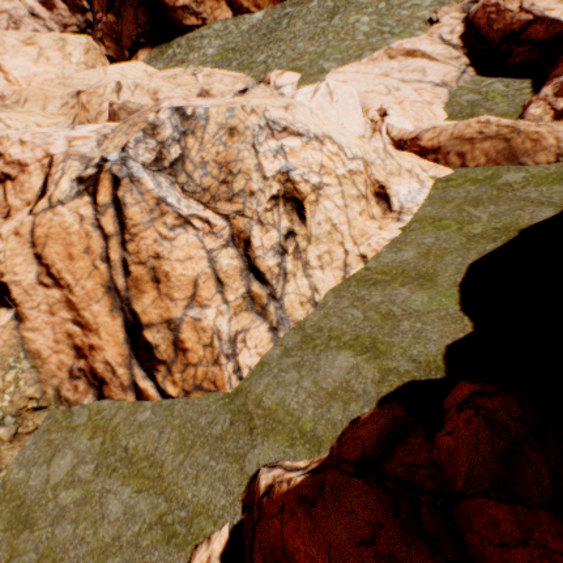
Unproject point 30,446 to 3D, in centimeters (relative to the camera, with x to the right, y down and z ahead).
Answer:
(-841, 547, 1365)

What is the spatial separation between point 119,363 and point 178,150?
748 cm

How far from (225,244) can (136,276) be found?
300 cm

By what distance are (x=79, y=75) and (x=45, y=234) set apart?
91.1 ft

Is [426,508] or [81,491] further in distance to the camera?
[81,491]

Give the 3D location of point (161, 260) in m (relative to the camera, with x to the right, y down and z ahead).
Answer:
(-3.79, -0.68, 12.74)

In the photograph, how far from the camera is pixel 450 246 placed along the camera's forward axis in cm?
1455

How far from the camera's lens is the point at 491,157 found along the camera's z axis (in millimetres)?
17447

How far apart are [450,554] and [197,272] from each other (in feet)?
28.8

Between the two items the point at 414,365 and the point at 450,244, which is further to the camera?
the point at 450,244

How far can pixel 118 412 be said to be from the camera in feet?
44.6

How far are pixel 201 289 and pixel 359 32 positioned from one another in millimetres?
28228

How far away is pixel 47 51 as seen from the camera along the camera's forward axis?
37.7m

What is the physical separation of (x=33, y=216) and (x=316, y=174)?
989 centimetres

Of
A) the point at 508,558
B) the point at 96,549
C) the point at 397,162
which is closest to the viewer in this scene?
the point at 508,558

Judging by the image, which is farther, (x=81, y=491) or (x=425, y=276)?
(x=425, y=276)

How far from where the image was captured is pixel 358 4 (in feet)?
115

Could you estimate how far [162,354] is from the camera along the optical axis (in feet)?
43.2

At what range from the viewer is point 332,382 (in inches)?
466

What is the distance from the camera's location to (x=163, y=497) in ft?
35.6

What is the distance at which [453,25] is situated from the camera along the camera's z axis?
1033 inches

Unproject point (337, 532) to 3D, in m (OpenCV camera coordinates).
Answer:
(0.91, 4.27, 7.73)

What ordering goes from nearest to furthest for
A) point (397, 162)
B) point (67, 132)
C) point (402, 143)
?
point (67, 132) → point (397, 162) → point (402, 143)
